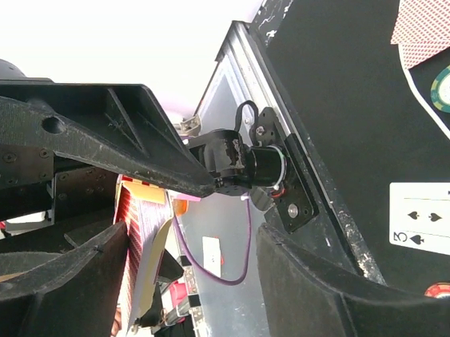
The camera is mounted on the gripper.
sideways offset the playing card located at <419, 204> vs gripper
My estimate is 8.5 inches to the right.
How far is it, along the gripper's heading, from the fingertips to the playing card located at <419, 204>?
Estimated 3.9 inches.
